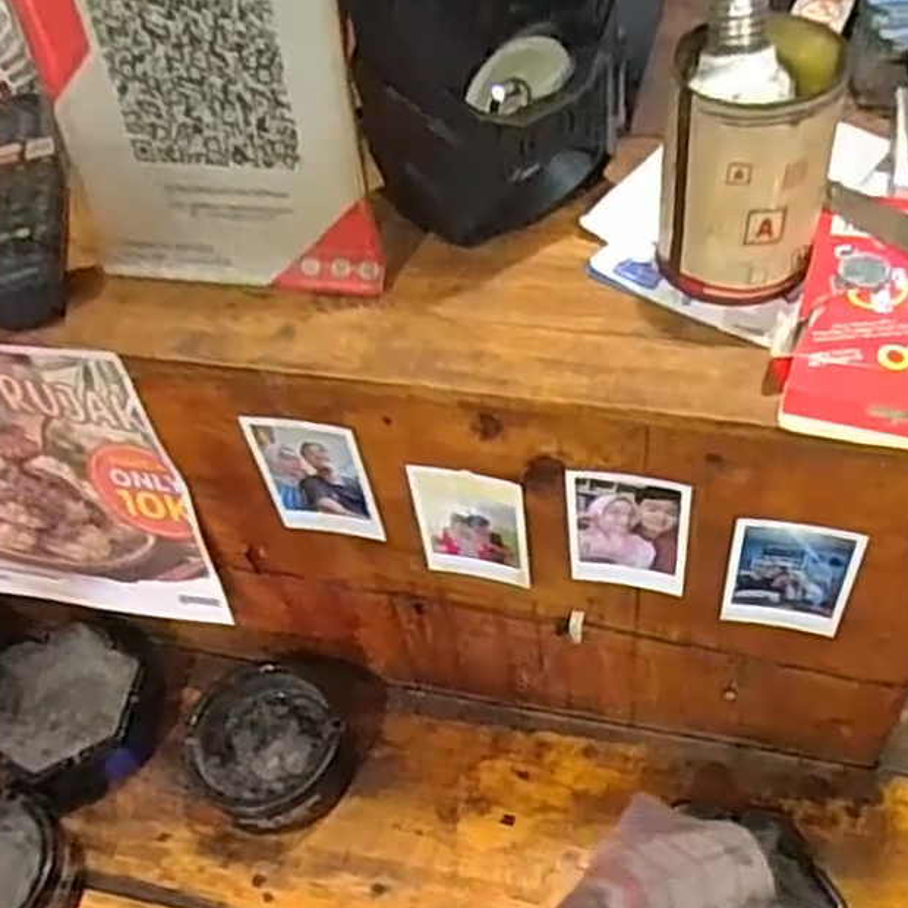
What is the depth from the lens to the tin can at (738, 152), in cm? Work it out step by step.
Edge pixels: (767, 12), (732, 305)
Physical span parallel to the image plane ≈ 13.1 cm
Apparent span = √((767 - 732)² + (305 - 12)²) = 295 px
Focal length ≈ 1020 px
Depth = focal length × physical span / apparent span = 1020 × 13.1 / 295 = 45.3 cm
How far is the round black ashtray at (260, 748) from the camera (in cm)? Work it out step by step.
Edge pixels: (182, 748), (356, 748)
Physical span parallel to the image plane ≈ 11.4 cm
Apparent span = 356 - 182 = 174 px
Depth = focal length × physical span / apparent span = 1020 × 11.4 / 174 = 66.8 cm
